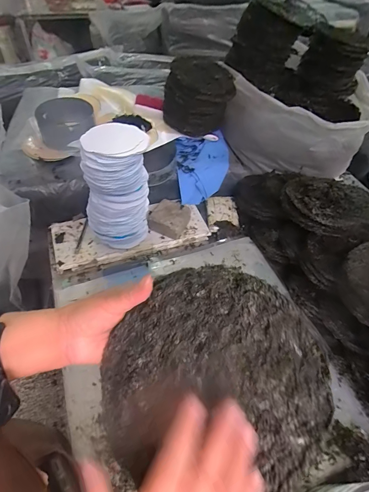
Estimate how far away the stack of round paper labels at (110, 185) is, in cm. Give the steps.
Endpoints: (114, 123), (114, 248)
Physical size ~ 31.8 cm
Size in the image = 248 - 123 = 125 px
Focal length ~ 300 px
Distance = focal length * physical size / size in the image = 300 * 31.8 / 125 = 76.3 cm
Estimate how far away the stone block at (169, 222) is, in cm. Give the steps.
Endpoints: (149, 211), (186, 228)
Physical size ~ 11.8 cm
Size in the image = sqrt((186 - 149)**2 + (228 - 211)**2) = 41 px
Distance = focal length * physical size / size in the image = 300 * 11.8 / 41 = 86.3 cm
